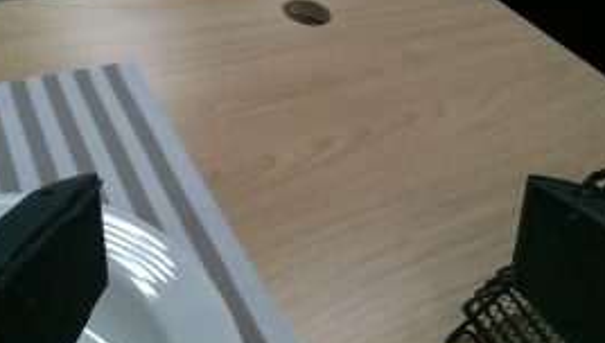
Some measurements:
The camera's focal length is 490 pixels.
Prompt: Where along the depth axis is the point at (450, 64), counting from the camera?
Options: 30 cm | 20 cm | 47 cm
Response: 47 cm

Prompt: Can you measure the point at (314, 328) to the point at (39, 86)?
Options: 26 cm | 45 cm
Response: 26 cm

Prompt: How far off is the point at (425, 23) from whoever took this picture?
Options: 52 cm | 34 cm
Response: 52 cm

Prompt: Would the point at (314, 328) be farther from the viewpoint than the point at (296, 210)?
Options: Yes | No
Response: No

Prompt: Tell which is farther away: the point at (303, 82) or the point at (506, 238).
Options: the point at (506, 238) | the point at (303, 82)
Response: the point at (303, 82)

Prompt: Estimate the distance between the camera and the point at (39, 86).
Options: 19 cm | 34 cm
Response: 34 cm

